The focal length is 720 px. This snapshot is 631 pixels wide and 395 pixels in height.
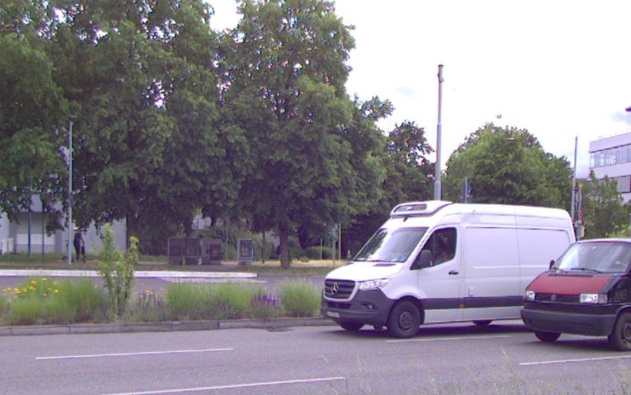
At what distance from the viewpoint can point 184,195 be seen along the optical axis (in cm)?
3315

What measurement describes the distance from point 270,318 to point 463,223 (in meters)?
4.39

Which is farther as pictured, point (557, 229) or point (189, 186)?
point (189, 186)

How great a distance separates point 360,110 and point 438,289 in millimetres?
23266

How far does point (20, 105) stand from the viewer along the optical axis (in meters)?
31.9

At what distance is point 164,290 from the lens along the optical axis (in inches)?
579

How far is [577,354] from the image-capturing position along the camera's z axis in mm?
10900

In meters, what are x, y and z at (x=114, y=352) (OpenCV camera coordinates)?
(-2.87, 2.12, 10.11)

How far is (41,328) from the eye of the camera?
12769mm

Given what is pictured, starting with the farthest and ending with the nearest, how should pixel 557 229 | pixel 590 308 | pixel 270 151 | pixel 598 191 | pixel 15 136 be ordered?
pixel 598 191
pixel 270 151
pixel 15 136
pixel 557 229
pixel 590 308

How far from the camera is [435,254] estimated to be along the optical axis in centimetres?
1406

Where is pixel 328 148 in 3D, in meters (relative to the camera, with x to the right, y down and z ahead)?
(0.61, -2.17, 34.23)

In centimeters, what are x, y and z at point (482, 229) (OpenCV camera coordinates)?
(338, 62, 1481)

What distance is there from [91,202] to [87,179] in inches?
61.7

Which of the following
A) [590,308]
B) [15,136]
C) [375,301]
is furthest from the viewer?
[15,136]

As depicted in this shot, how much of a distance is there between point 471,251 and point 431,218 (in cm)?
105

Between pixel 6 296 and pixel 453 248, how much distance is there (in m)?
8.42

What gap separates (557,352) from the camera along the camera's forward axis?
10.9 meters

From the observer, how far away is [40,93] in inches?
1324

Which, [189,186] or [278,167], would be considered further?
[278,167]

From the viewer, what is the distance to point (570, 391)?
7854 mm

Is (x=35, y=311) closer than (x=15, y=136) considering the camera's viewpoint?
Yes

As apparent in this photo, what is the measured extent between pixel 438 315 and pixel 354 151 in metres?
23.1
